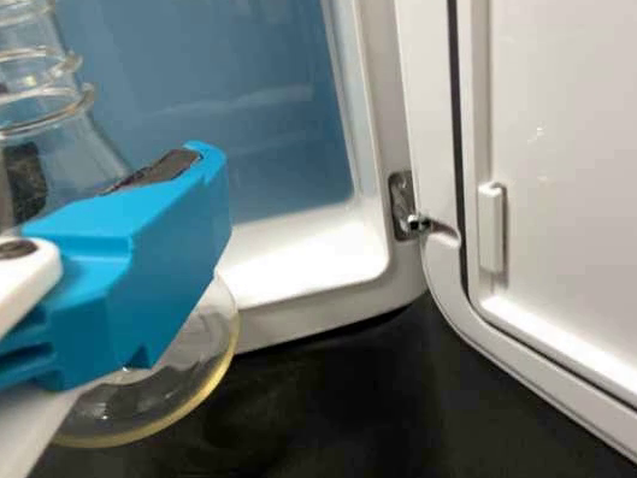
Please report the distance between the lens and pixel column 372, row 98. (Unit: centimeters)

Roughly 21.3 centimeters.

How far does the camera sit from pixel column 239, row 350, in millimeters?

I'd estimate 261 millimeters.

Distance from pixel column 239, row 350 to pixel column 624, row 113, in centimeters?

Roughly 19.5 centimeters in a straight line.

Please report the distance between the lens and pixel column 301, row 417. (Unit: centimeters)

Looks like 21.9 centimeters.

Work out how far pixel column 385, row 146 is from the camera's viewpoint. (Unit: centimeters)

Maybe 22.2 centimeters.

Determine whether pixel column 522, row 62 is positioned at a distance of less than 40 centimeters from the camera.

yes

